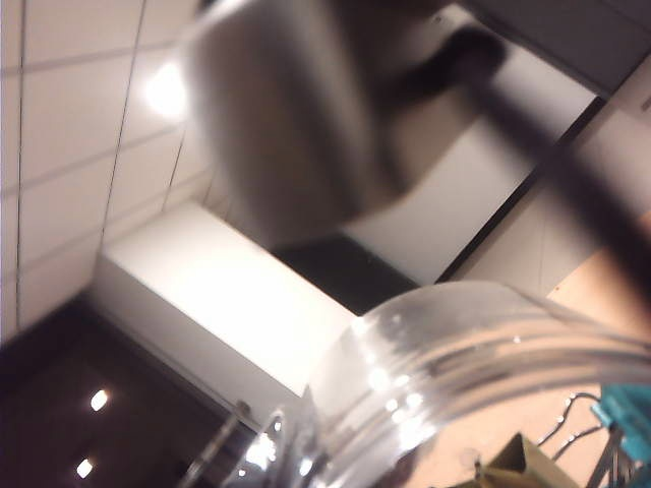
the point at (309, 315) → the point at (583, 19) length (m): 3.14
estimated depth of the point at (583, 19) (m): 3.63
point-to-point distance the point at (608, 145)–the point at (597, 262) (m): 3.32
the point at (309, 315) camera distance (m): 3.47
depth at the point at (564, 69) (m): 3.75
